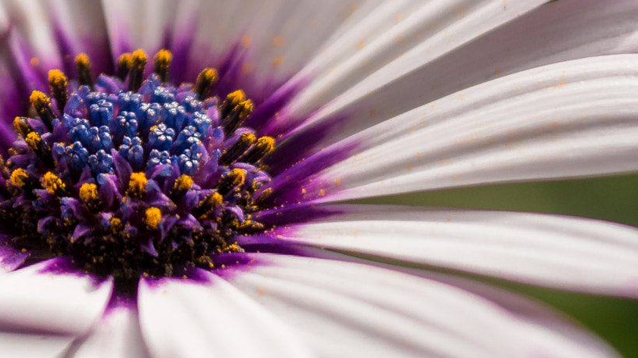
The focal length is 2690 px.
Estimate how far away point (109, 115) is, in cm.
14.8
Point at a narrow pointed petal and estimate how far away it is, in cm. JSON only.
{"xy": [518, 247], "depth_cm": 11.6}
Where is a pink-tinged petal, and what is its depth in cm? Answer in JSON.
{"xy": [596, 36], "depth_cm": 12.9}
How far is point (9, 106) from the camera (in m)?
0.151
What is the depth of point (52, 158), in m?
0.146
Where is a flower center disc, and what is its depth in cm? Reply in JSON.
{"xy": [133, 172], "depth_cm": 14.1}
